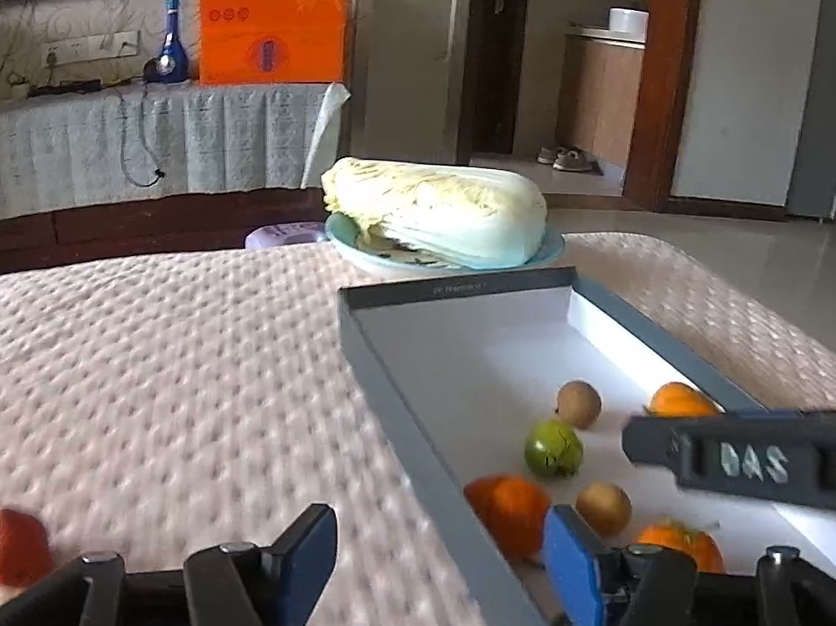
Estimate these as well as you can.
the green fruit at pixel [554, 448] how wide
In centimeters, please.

2.8 centimeters

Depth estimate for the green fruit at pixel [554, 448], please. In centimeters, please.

28.7 centimeters

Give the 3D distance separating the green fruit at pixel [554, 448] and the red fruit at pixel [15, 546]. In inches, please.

9.5 inches

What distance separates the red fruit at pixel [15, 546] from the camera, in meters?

0.201 meters

